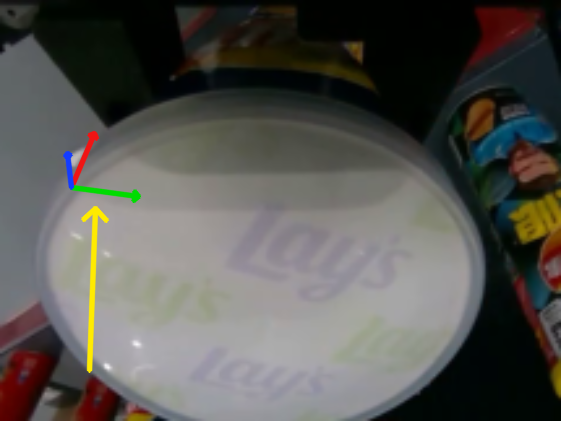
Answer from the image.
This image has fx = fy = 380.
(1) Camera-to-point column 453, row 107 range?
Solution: 27 centimeters
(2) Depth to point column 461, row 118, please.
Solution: 26 centimeters
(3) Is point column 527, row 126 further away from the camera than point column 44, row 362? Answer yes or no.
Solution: No
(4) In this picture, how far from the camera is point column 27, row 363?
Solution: 64 centimeters
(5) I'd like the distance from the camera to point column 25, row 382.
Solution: 62 centimeters
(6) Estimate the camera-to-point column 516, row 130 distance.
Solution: 22 centimeters
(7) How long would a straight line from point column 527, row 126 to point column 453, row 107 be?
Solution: 6 centimeters
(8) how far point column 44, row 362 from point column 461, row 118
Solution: 71 centimeters
